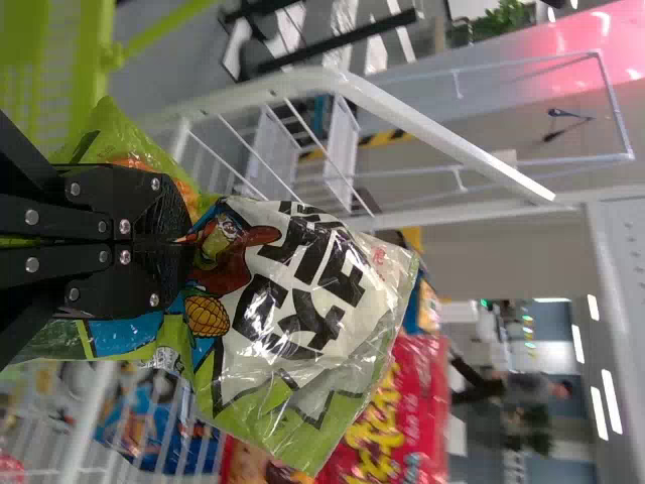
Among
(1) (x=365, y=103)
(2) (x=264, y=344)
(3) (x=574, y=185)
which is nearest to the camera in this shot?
(2) (x=264, y=344)

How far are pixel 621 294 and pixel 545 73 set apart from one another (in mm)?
1783

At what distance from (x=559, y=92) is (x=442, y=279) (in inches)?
40.26

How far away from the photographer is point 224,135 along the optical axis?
1.923 meters

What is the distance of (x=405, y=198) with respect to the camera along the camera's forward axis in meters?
1.821

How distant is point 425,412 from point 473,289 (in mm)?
1869

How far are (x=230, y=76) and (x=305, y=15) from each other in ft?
3.846

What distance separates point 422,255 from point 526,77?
3.222ft

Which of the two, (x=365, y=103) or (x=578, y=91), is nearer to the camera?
(x=365, y=103)

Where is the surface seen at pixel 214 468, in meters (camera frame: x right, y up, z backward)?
(-0.122, -0.248, -0.427)

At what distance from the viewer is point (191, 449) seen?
16.74 inches

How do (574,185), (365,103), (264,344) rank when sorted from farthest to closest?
(574,185) → (365,103) → (264,344)

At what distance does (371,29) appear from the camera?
1849mm

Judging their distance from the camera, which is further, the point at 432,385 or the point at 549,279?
the point at 549,279

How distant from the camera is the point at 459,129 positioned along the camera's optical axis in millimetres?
1937

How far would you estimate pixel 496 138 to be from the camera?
1.816 m

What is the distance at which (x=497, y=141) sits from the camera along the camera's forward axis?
180.4 centimetres

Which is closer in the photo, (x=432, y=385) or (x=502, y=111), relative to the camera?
(x=432, y=385)

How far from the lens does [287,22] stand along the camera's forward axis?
2525 millimetres

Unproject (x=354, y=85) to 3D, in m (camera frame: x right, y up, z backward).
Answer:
(0.023, 0.128, -0.327)

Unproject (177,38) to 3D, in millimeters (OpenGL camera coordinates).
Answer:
(-635, 859, -1680)

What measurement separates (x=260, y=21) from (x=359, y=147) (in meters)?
0.873

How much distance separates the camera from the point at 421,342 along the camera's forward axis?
41.7cm
